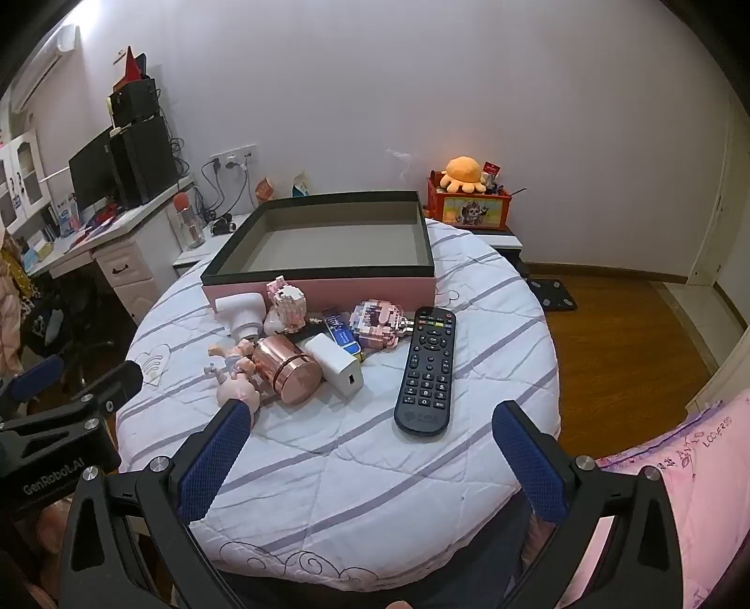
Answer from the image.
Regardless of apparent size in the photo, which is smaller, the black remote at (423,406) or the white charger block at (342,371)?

The white charger block.

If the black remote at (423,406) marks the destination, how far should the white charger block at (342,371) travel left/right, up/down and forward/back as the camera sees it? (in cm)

Right 6.5 cm, then down 2.9 cm, then back 0.8 cm.

